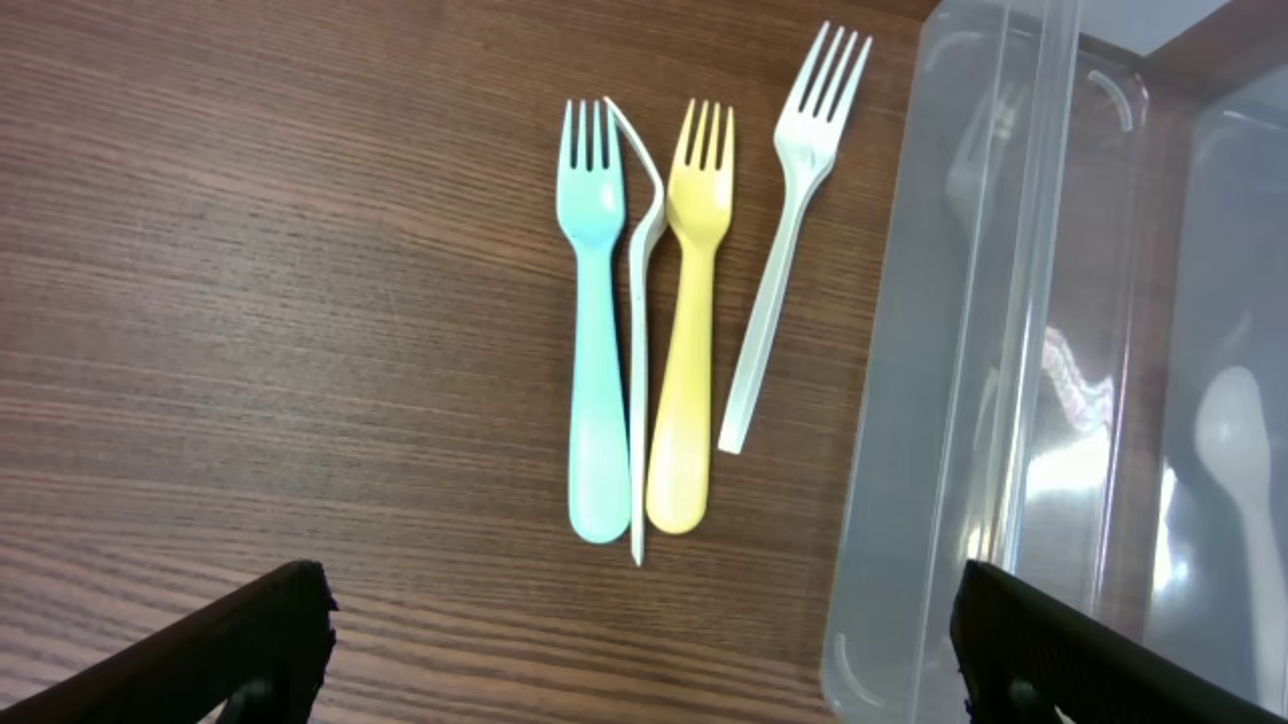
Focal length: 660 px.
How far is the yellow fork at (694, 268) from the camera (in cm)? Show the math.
Real span: about 16.5 cm
Opposite edges: (676, 532), (706, 103)
Span in the image = sqrt((706 - 676)^2 + (532 - 103)^2) = 430 px
Distance from the camera = focal length * real span / span in the image = 660 * 16.5 / 430 = 25.3 cm
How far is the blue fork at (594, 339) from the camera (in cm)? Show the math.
Real span: about 15.2 cm
Opposite edges: (590, 133), (598, 541)
Span in the image = sqrt((598 - 590)^2 + (541 - 133)^2) = 408 px
Distance from the camera = focal length * real span / span in the image = 660 * 15.2 / 408 = 24.6 cm
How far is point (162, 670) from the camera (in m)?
0.064
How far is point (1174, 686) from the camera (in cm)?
6.0
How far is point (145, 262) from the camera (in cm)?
21.9
